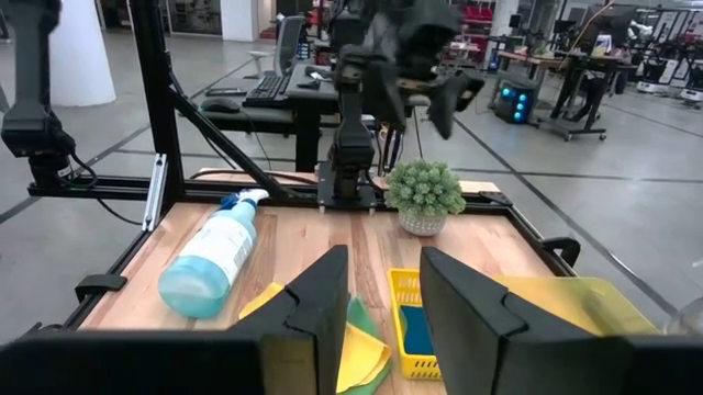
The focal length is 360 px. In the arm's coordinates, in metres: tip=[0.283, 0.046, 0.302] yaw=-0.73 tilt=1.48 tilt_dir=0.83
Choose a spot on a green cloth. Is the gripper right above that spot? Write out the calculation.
Green cloth: pixel (357, 314)
Going straight down, the gripper lands: below the picture
Gap right in the picture ~ 0.019 m
Gap up in the picture ~ 0.288 m
Picture right, in the arm's axes = (cos(yaw), sin(yaw)) = (cos(-0.73), sin(-0.73)) = (0.745, -0.667)
Picture up, in the arm's axes = (-sin(yaw), cos(yaw)) = (0.667, 0.745)
Move = gap right * picture right + gap up * picture up = 0.019 * (0.745, -0.667) + 0.288 * (0.667, 0.745) = (0.206, 0.202) m
Target = tip + move = (0.283, 0.046) + (0.206, 0.202) = (0.489, 0.248) m
Distance to move = sqrt(0.206**2 + 0.202**2) = 0.289 m
Lined up (within 0.02 m)? 0.289 >= 0.02, so no
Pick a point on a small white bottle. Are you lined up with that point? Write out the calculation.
Small white bottle: pixel (196, 280)
Going straight down, the gripper lands: below the picture
Gap right in the picture ~ -0.192 m
Gap up in the picture ~ 0.274 m
Picture right, in the arm's axes = (cos(yaw), sin(yaw)) = (cos(-0.73), sin(-0.73)) = (0.745, -0.667)
Picture up, in the arm's axes = (-sin(yaw), cos(yaw)) = (0.667, 0.745)
Move = gap right * picture right + gap up * picture up = -0.192 * (0.745, -0.667) + 0.274 * (0.667, 0.745) = (0.040, 0.332) m
Target = tip + move = (0.283, 0.046) + (0.040, 0.332) = (0.323, 0.378) m
Distance to move = sqrt(0.040**2 + 0.332**2) = 0.334 m
Lined up (within 0.02 m)? 0.334 >= 0.02, so no
